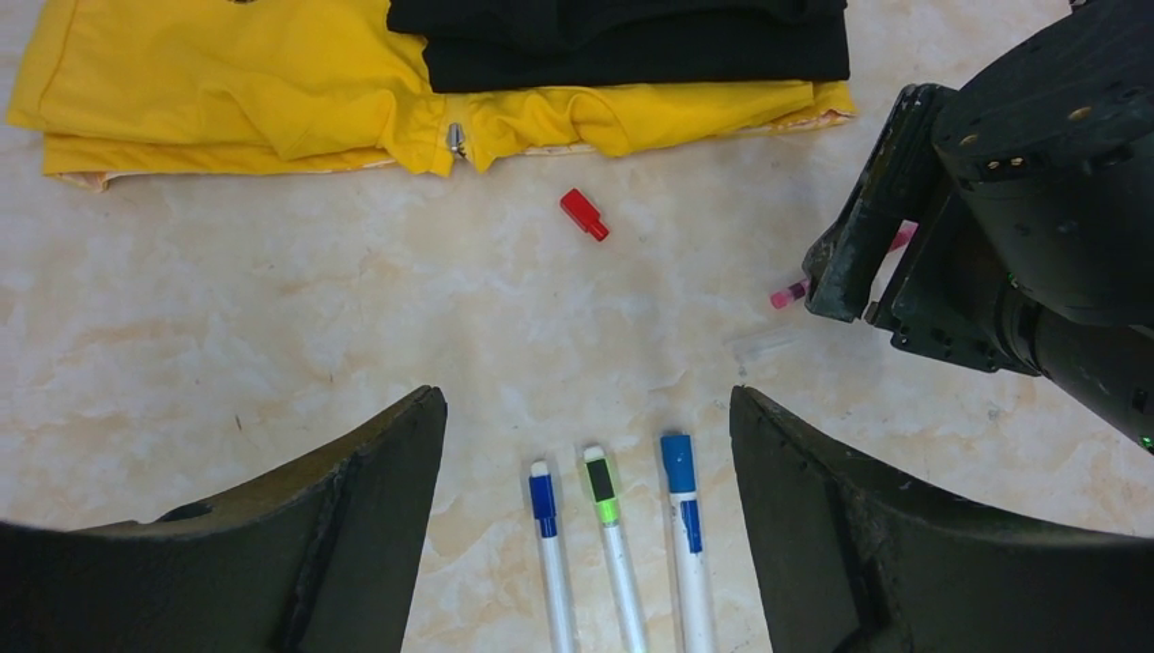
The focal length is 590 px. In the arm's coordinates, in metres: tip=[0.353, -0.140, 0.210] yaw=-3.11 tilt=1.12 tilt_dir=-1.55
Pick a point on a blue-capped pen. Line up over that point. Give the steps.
Blue-capped pen: at (539, 472)
Going straight down, the gripper lands at: (578, 443)
Offset right in the image ≈ -0.021 m
Offset up in the image ≈ -0.016 m
Image right, in the arm's axes = (cos(yaw), sin(yaw)) = (cos(-3.11), sin(-3.11)) = (-1.000, -0.032)
Image up, in the arm's axes = (-sin(yaw), cos(yaw)) = (0.032, -1.000)
Move = offset right × image right + offset up × image up = -0.021 × (-1.000, -0.032) + (-0.016) × (0.032, -1.000) = (0.020, 0.017) m
New position = tip + move = (0.353, -0.140) + (0.020, 0.017) = (0.373, -0.123) m
Length of the move = √(0.020² + 0.017²) = 0.026 m
Lined up to begin with (within 0.02 m)? 0.026 ≥ 0.02, so no
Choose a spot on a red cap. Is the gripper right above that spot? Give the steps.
Red cap: at (579, 207)
Going straight down, the gripper lands at: (578, 443)
Offset right in the image ≈ -0.001 m
Offset up in the image ≈ 0.137 m
Image right, in the arm's axes = (cos(yaw), sin(yaw)) = (cos(-3.11), sin(-3.11)) = (-1.000, -0.032)
Image up, in the arm's axes = (-sin(yaw), cos(yaw)) = (0.032, -1.000)
Move = offset right × image right + offset up × image up = -0.001 × (-1.000, -0.032) + 0.137 × (0.032, -1.000) = (0.005, -0.137) m
New position = tip + move = (0.353, -0.140) + (0.005, -0.137) = (0.358, -0.277) m
Length of the move = √(0.005² + (-0.137)²) = 0.137 m
Lined up (within 0.02 m)? 0.137 ≥ 0.02, so no
